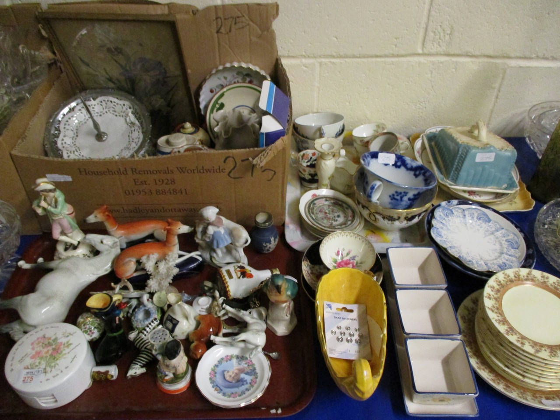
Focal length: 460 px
gripper opening for the yellow leaf shaped dish at [376, 311]: 0.119 m
the blue and white plate at [483, 242] max extent: 0.233 m
